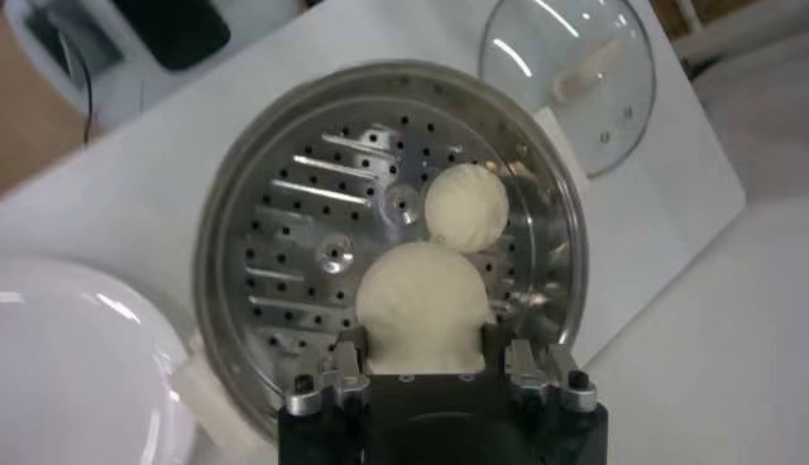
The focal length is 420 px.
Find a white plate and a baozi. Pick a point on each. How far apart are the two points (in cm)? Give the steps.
White plate: pixel (75, 365), depth ≈ 42.6 cm
Baozi: pixel (465, 206), depth ≈ 33.8 cm
Offset across the image ≈ 42.1 cm
Depth offset = 42.6 - 33.8 = 8.8 cm
Total distance = sqrt(offset across the image^2 + depth offset^2) = sqrt(42.1^2 + 8.8^2) = 43.0 cm
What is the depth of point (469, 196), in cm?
33.8
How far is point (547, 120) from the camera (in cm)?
35.7
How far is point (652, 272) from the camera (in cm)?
62.6
